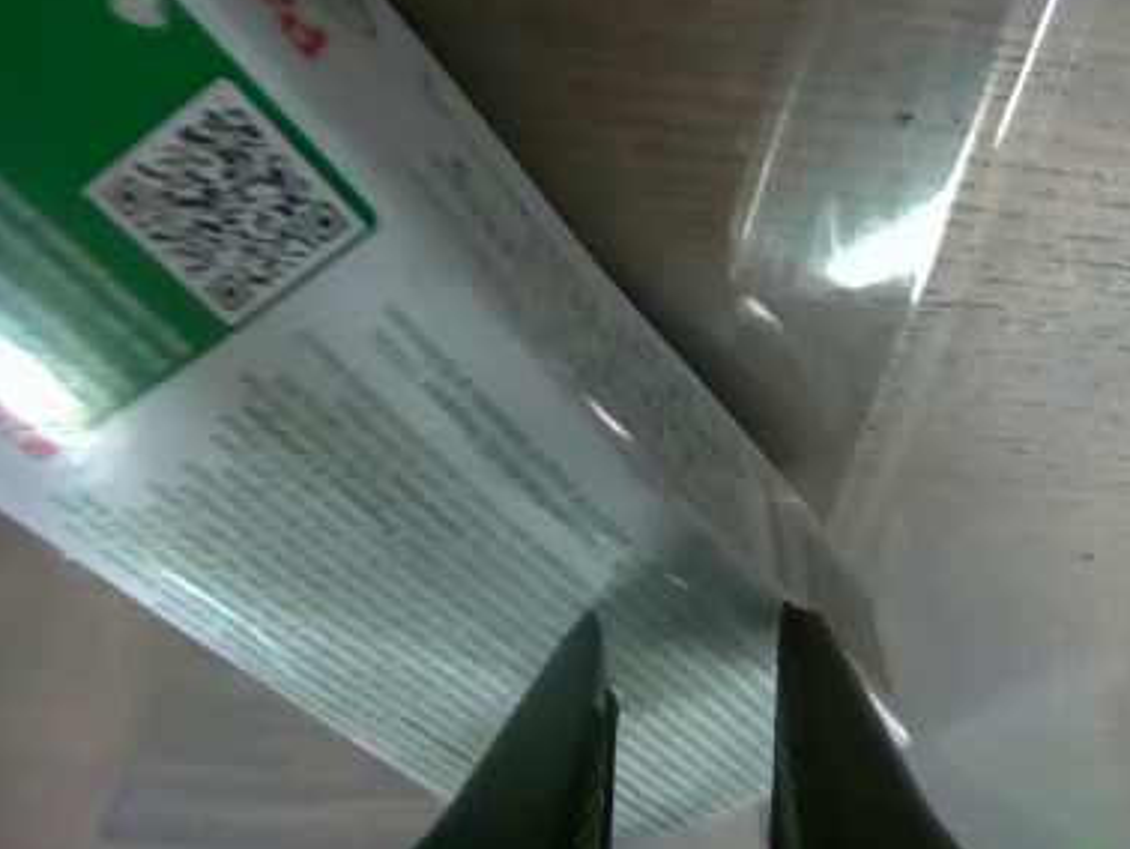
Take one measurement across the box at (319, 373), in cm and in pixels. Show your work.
True size ≈ 5.1 cm
Endpoints: (91, 563), (535, 195)
Size in pixels = √((535 − 91)² + (563 − 195)²) = 577 px
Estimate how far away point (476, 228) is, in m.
0.08
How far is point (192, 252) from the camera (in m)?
0.07
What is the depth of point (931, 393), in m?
0.13
